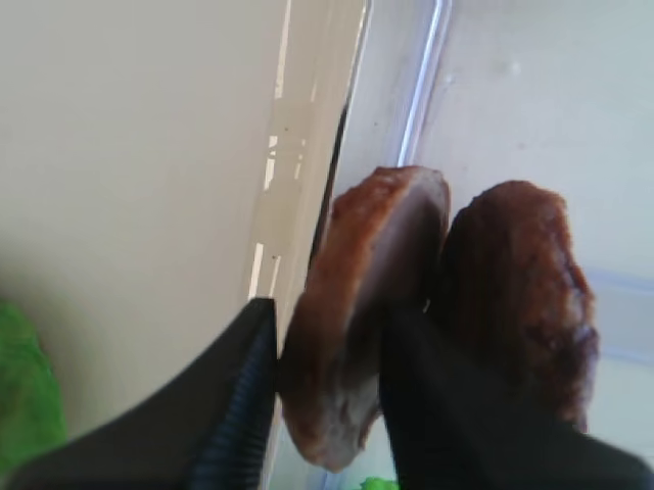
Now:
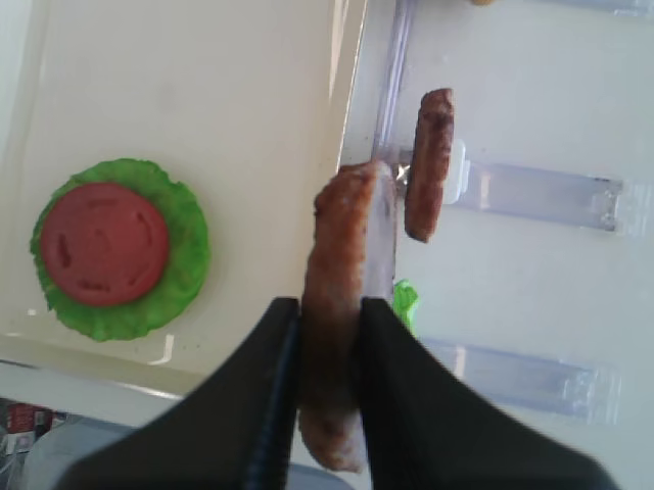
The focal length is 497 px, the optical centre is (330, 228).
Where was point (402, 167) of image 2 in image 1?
hidden
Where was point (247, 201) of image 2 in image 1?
[141, 316]
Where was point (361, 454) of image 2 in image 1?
moved
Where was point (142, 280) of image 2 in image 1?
out of view
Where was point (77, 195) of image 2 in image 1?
out of view
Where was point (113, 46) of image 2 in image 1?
out of view
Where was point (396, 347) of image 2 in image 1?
on the gripper
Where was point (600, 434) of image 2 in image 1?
out of view
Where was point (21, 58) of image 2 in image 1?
out of view
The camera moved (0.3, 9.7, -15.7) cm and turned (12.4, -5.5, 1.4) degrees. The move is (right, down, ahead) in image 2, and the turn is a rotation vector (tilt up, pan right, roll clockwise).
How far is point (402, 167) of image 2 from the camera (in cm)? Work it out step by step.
Match in image 1: hidden, so can't triangulate
Estimated depth ≈ 33.7 cm
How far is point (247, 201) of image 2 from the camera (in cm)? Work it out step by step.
Match in image 1: (141, 316)
Lens distortion: small
With the camera's turn undone = (141, 316) rotated by (-12.4, 5.5, -1.4) degrees = (187, 433)
Parallax in y = 433 − 201 = 232 px
Pixels from centre = 433 − 228 = 205 px
Depth = (focal length × move down − pixels from centre × move ahead) / parallax = (497 × 9.7 − 205 × (-15.7)) / 232 = (4820.9 − (-3218.5)) / 232 = 8039.4 / 232 = 34.7 cm
